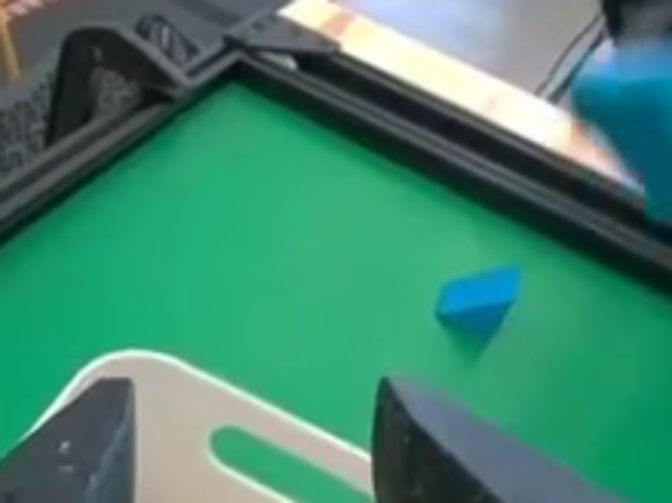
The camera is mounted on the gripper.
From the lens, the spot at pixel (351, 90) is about 654 mm away.
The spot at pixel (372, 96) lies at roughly 656 mm from the camera.
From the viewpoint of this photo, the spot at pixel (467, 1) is 3361 mm away.
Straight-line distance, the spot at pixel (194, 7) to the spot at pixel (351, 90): 2199 mm.
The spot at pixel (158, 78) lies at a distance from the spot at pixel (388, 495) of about 484 mm.
